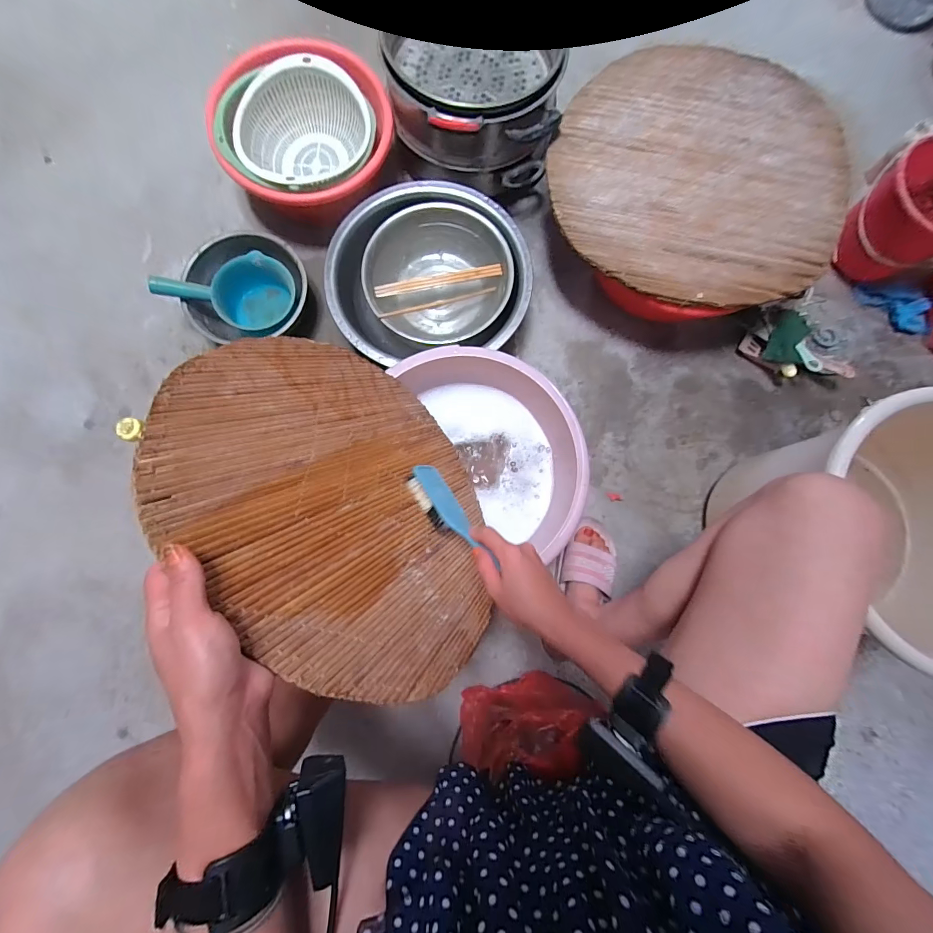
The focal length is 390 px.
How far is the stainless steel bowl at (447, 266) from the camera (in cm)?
73.0
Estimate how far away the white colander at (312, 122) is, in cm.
74.9
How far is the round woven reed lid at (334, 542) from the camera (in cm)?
44.2
